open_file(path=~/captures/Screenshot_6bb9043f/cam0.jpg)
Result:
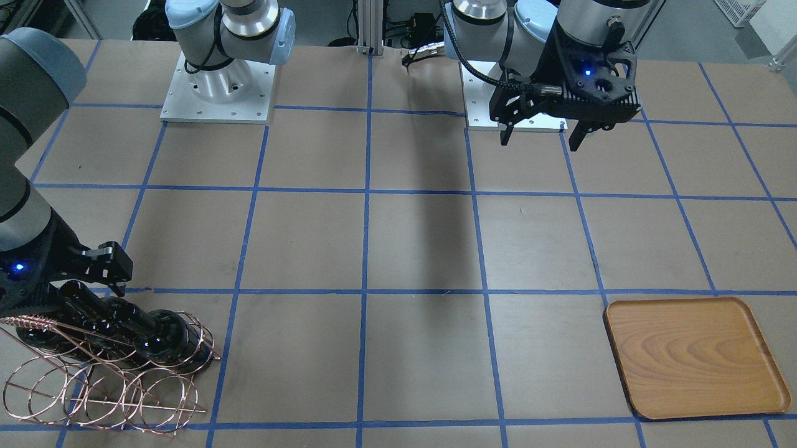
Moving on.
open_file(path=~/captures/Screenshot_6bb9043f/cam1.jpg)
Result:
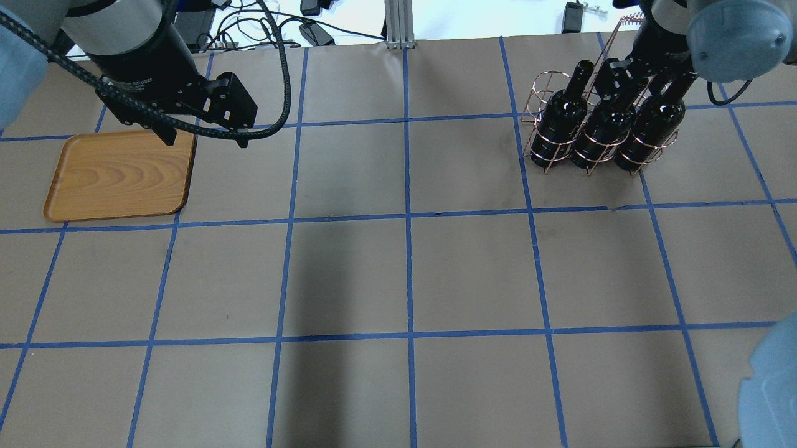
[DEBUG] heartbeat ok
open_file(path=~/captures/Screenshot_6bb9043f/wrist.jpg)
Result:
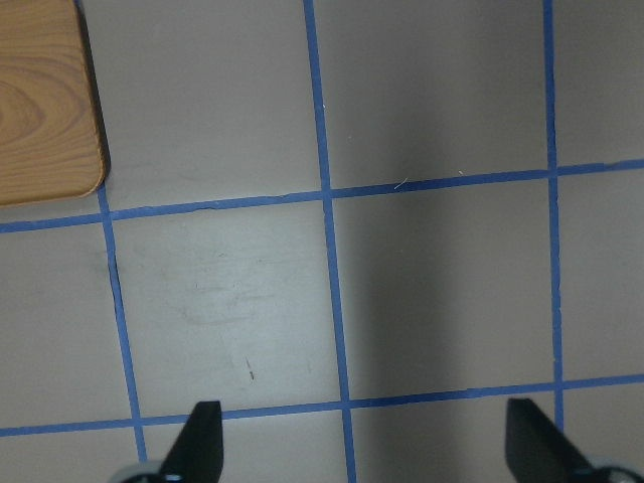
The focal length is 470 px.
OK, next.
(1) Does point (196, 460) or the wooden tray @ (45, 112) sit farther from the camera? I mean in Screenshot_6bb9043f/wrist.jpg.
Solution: wooden tray @ (45, 112)
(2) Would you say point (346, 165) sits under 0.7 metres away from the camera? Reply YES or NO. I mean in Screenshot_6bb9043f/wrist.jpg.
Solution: YES
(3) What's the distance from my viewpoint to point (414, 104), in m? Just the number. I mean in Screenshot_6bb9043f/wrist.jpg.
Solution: 0.485
